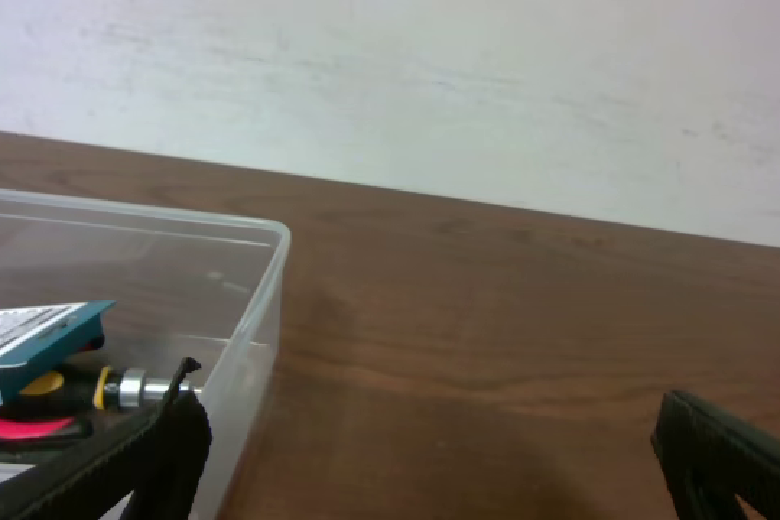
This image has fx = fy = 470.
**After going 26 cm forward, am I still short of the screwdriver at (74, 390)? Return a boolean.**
false

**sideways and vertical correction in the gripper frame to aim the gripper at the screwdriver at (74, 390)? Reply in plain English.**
It's 19.6 cm left and 10.2 cm down in the gripper's frame.

